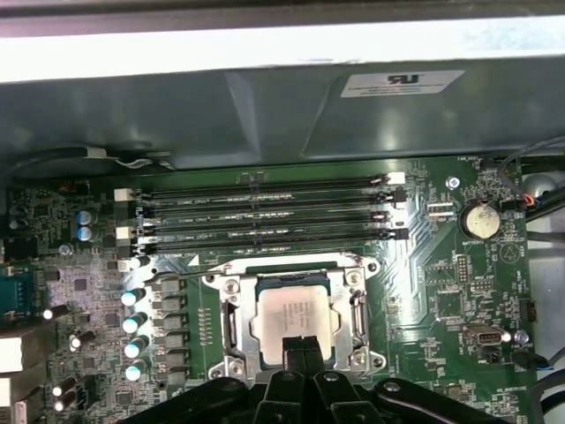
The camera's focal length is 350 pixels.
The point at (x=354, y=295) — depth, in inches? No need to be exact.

8 in

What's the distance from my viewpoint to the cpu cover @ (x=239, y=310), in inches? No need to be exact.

8 in

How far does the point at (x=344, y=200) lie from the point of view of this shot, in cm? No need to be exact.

20 cm

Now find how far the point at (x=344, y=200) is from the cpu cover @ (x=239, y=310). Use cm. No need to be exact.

9 cm

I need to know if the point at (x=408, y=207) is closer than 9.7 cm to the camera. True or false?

False

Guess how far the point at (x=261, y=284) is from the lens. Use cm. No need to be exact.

20 cm

